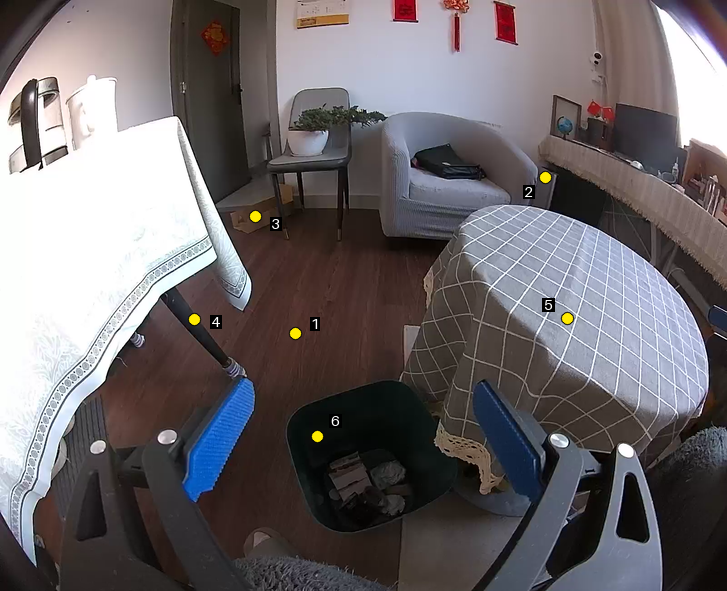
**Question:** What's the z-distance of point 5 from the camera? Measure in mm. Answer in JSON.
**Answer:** {"answer_mm": 226}

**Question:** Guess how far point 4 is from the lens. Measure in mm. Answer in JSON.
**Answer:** {"answer_mm": 583}

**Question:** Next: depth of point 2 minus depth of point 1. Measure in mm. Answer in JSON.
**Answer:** {"answer_mm": 393}

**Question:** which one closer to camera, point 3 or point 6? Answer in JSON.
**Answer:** {"answer": "point 6"}

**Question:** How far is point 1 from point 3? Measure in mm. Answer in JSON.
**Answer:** {"answer_mm": 996}

